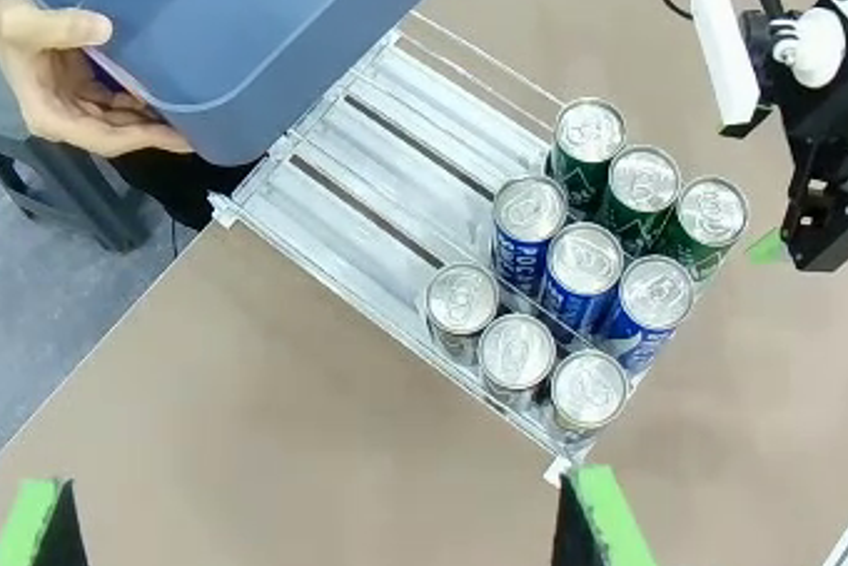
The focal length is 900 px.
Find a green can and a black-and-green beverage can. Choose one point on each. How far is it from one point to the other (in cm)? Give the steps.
Green can: pixel (707, 218), depth ≈ 58.1 cm
Black-and-green beverage can: pixel (647, 180), depth ≈ 59.9 cm
Difference across the image ≈ 4.7 cm
Depth difference = 59.9 - 58.1 = 1.8 cm
Distance = √(difference across the image² + depth difference²) = √(4.7² + 1.8²) = 5.0 cm
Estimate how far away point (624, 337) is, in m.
0.601
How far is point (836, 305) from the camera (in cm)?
67.4
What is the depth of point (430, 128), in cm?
79.3
